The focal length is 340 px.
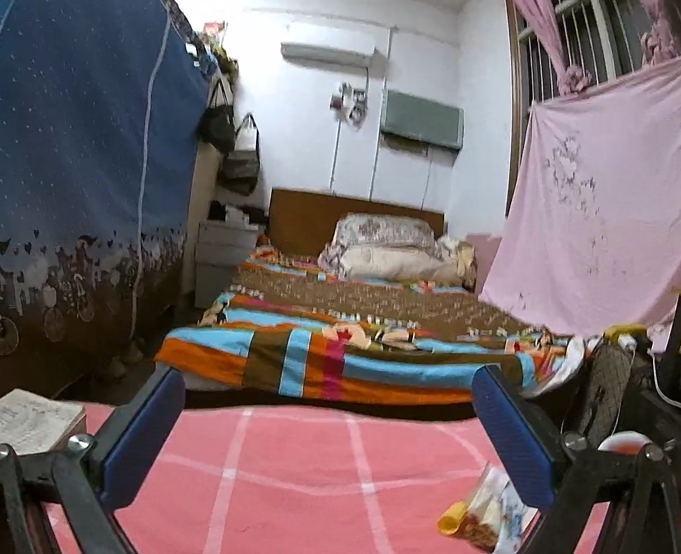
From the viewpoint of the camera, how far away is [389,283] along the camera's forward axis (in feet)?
6.518

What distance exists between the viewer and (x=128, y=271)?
3.433 feet

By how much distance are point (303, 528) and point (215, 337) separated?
51.8 cm

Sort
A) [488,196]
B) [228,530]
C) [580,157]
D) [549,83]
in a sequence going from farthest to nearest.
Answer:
[488,196] > [549,83] > [580,157] > [228,530]

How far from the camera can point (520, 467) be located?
0.072 meters

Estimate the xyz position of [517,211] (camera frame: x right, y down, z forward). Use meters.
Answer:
(1.028, -0.377, 1.726)

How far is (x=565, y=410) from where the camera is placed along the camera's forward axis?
75.4cm

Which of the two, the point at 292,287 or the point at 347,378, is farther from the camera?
the point at 292,287

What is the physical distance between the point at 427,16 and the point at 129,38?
2.911 m

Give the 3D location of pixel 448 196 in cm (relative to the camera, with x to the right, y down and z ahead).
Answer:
(93.0, -69.3, 272.9)

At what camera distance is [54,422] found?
0.557 feet

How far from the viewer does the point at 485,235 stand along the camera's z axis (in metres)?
2.141

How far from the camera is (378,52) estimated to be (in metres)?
2.466

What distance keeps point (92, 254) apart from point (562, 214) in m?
1.944

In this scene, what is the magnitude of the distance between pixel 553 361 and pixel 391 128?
2269 mm

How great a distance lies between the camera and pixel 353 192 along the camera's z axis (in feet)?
8.668

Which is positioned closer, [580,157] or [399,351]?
[399,351]
